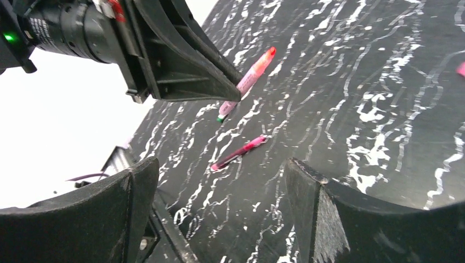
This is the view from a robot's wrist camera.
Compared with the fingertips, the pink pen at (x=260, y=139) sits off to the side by 2 in to the right.
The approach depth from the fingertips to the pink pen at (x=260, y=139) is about 6 in.
